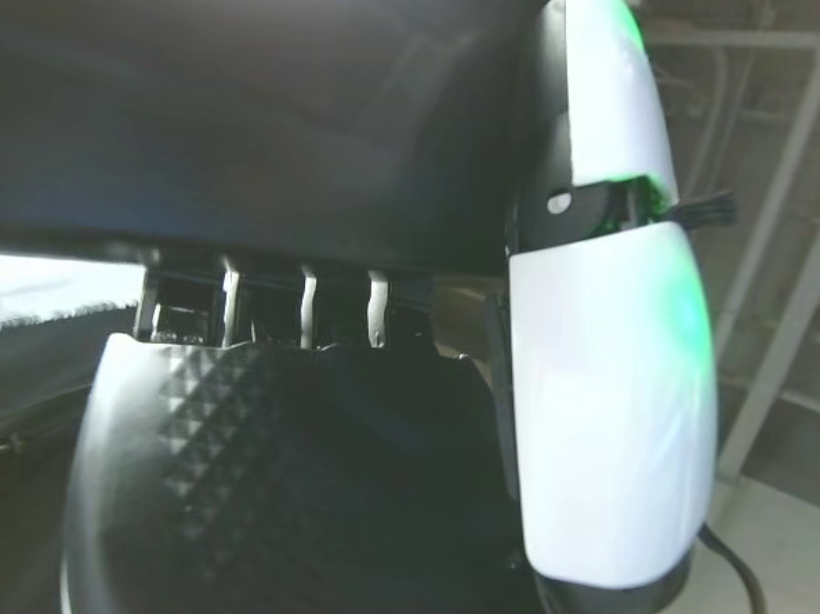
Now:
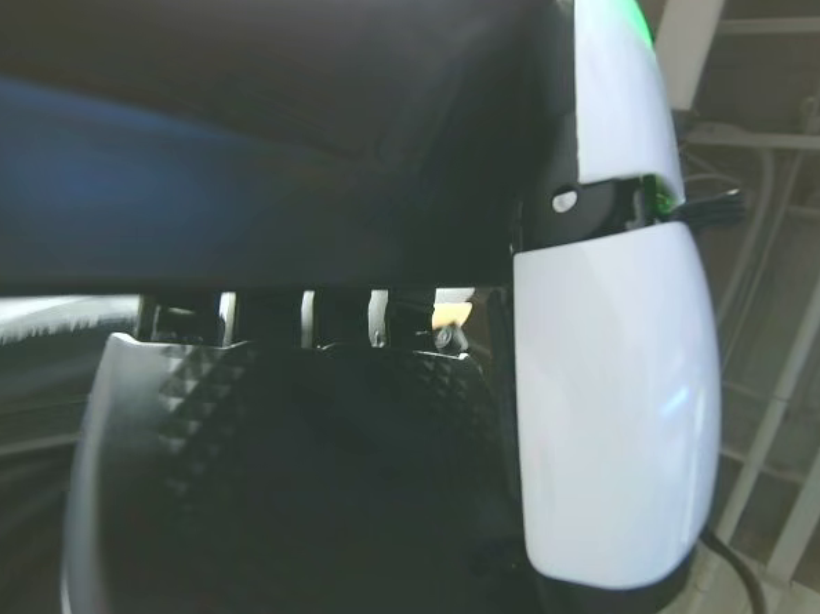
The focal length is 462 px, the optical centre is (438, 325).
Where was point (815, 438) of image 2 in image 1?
[761, 344]
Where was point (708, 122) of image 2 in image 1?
[660, 18]
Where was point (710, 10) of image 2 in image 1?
out of view
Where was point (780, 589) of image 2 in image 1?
[729, 485]
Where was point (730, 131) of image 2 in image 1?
[682, 29]
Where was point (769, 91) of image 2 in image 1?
out of view
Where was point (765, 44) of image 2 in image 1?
out of view
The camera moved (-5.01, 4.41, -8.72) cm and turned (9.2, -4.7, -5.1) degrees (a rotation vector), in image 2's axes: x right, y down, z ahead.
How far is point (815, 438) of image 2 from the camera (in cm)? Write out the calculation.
Match in image 1: (761, 344)
Lens distortion: too large to triangulate
Estimated depth: about 198.8 cm
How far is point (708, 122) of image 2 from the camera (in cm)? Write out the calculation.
Match in image 1: (660, 18)
Lens distortion: too large to triangulate
Estimated depth: about 193.8 cm
